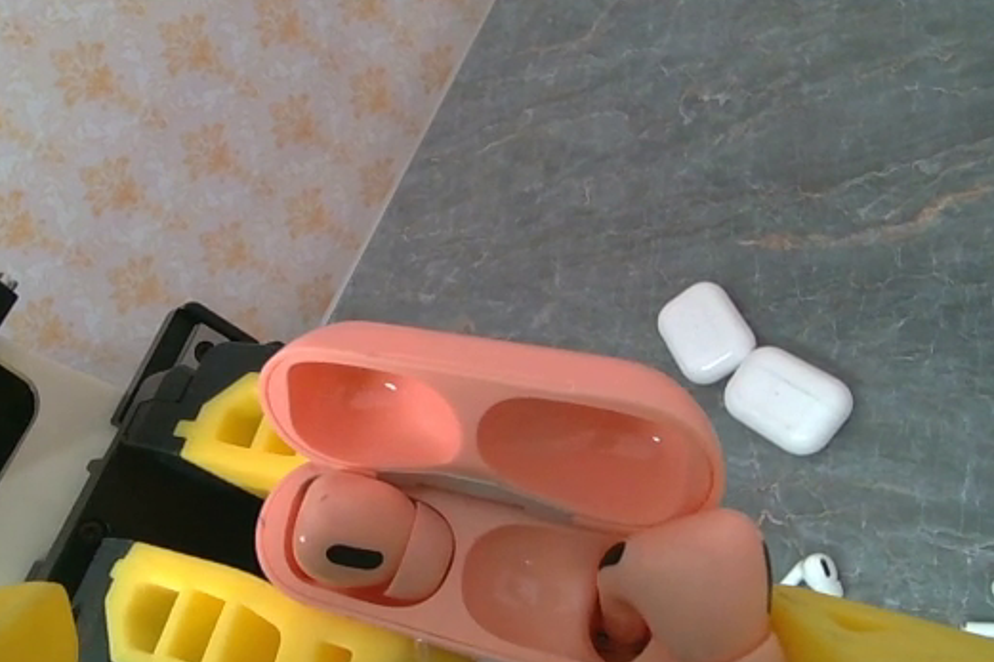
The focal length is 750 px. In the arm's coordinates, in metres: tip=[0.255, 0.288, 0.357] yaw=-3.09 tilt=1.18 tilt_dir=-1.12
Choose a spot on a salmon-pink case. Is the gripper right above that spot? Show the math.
Salmon-pink case: at (550, 455)
Spot straight below the gripper: (401, 615)
Gap right in the image ≈ 0.026 m
Gap up in the image ≈ 0.014 m
Image right, in the arm's axes = (cos(yaw), sin(yaw)) = (cos(-3.09), sin(-3.09)) = (-0.999, -0.052)
Image up, in the arm's axes = (-sin(yaw), cos(yaw)) = (0.052, -0.999)
Move = gap right × image right + gap up × image up = 0.026 × (-0.999, -0.052) + 0.014 × (0.052, -0.999) = (-0.025, -0.015) m
New position = tip + move = (0.255, 0.288) + (-0.025, -0.015) = (0.230, 0.273) m
Distance to move = √((-0.025)² + (-0.015)²) = 0.029 m
Lined up (within 0.02 m)? 0.029 ≥ 0.02, so no
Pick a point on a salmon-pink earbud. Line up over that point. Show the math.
Salmon-pink earbud: at (685, 584)
Spot straight below the gripper: (401, 615)
Gap right in the image ≈ 0.033 m
Gap up in the image ≈ -0.001 m
Image right, in the arm's axes = (cos(yaw), sin(yaw)) = (cos(-3.09), sin(-3.09)) = (-0.999, -0.052)
Image up, in the arm's axes = (-sin(yaw), cos(yaw)) = (0.052, -0.999)
Move = gap right × image right + gap up × image up = 0.033 × (-0.999, -0.052) + (-0.001) × (0.052, -0.999) = (-0.033, -0.001) m
New position = tip + move = (0.255, 0.288) + (-0.033, -0.001) = (0.222, 0.287) m
Distance to move = √((-0.033)² + (-0.001)²) = 0.033 m
Already lined up (within 0.02 m)? 0.033 ≥ 0.02, so no
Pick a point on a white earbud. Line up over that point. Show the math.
White earbud: at (817, 571)
Spot straight below the gripper: (401, 615)
Gap right in the image ≈ -0.035 m (measured parallel to the ground, though from here the point appears right of the landing spot)
Gap up in the image ≈ 0.074 m
Image right, in the arm's axes = (cos(yaw), sin(yaw)) = (cos(-3.09), sin(-3.09)) = (-0.999, -0.052)
Image up, in the arm's axes = (-sin(yaw), cos(yaw)) = (0.052, -0.999)
Move = gap right × image right + gap up × image up = -0.035 × (-0.999, -0.052) + 0.074 × (0.052, -0.999) = (0.039, -0.072) m
New position = tip + move = (0.255, 0.288) + (0.039, -0.072) = (0.294, 0.216) m
Distance to move = √(0.039² + (-0.072)²) = 0.082 m
Already lined up (within 0.02 m)? 0.082 ≥ 0.02, so no
